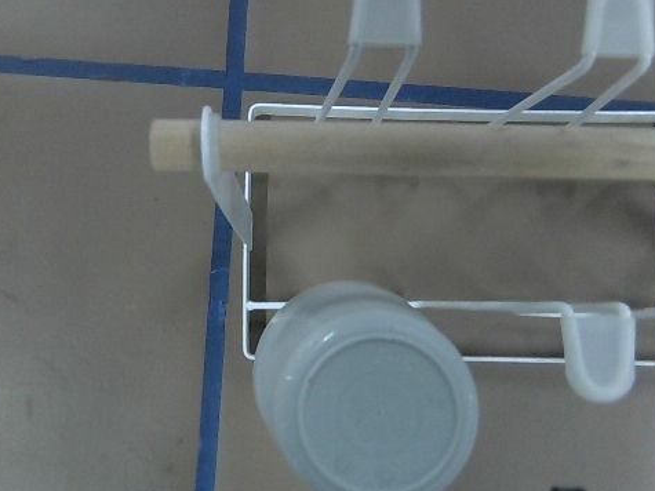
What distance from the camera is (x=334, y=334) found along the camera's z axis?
0.176m

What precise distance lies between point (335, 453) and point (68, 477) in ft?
0.674

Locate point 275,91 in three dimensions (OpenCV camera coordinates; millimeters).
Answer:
(-28, -82, 344)

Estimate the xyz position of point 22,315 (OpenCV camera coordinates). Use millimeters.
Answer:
(-157, 36, 324)

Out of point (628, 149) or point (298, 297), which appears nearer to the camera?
point (628, 149)

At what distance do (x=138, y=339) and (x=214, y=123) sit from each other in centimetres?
19.3

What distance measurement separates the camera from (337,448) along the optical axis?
0.567ft

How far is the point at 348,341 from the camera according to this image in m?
0.176

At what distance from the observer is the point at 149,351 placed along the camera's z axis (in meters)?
0.325

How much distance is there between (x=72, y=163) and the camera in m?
0.335

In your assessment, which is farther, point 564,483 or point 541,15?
point 541,15

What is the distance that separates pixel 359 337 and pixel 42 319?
216 mm

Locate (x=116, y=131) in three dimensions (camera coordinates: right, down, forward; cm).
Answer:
(-11.1, -6.0, 33.8)

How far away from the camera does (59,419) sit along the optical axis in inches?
12.55

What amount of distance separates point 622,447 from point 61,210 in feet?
1.030

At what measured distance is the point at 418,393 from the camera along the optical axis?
6.90 inches

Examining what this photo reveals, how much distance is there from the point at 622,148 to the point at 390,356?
80mm

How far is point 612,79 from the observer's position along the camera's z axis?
350mm

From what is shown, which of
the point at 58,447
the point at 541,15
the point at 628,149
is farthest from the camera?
the point at 541,15

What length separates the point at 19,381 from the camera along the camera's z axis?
32.0 cm

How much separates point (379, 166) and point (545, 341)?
20.4 cm

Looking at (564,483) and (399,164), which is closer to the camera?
(399,164)

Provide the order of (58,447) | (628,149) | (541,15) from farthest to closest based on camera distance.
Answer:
1. (541,15)
2. (58,447)
3. (628,149)
